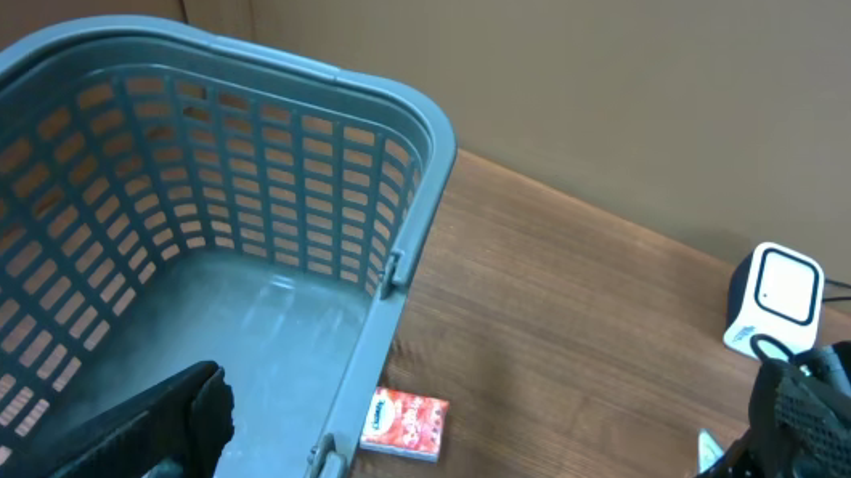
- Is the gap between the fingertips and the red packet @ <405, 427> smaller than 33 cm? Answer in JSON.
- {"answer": false}
